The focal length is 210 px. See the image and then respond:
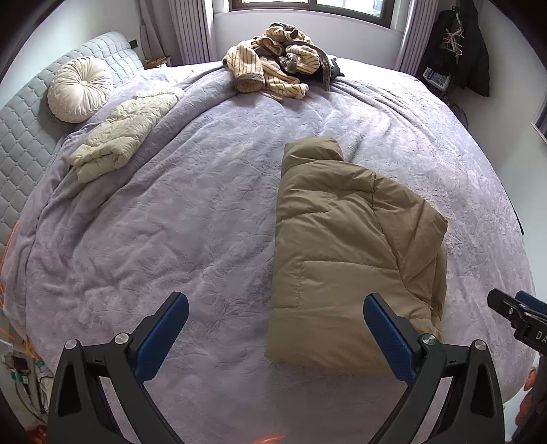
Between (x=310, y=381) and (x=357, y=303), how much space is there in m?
0.138

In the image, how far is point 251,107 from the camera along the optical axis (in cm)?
64.2

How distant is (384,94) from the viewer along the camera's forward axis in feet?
2.344

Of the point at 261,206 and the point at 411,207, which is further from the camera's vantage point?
the point at 261,206

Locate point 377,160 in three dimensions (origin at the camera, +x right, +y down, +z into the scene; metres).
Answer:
(0.275, -0.199, 0.497)

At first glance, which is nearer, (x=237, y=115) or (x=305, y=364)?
(x=305, y=364)

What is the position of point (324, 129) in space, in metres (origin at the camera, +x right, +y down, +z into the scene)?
(0.148, -0.313, 0.566)

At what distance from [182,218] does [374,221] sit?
0.370 m

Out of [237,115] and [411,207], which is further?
[237,115]

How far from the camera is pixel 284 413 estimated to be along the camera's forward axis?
8.80 inches

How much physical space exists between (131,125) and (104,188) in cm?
20.4

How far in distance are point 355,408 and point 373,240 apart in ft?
0.820

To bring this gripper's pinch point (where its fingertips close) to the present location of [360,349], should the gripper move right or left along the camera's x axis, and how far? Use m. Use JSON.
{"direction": "right", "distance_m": 0.103}

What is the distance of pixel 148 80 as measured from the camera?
32.17 inches

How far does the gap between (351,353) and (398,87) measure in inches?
50.55

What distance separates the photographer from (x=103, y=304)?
31.8 centimetres

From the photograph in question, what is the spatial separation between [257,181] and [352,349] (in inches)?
15.10

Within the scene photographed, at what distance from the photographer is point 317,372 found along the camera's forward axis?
10.15 inches

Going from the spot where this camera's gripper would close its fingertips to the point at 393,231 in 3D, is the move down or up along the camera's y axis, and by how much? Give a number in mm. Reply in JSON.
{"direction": "up", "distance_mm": 39}

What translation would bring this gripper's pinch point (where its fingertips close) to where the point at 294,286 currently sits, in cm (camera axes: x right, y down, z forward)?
(2.5, 3.1, 13.2)

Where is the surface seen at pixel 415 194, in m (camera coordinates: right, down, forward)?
(0.219, -0.061, 0.274)

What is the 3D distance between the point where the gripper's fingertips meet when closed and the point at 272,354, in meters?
0.158

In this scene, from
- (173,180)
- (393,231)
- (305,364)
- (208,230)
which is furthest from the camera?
(173,180)

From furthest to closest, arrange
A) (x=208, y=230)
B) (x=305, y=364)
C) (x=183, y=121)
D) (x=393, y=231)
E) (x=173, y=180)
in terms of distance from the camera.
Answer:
(x=183, y=121)
(x=173, y=180)
(x=208, y=230)
(x=393, y=231)
(x=305, y=364)

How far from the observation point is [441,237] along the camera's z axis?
24.5 cm

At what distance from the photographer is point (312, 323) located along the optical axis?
9.36 inches

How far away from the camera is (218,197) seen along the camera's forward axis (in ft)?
1.480
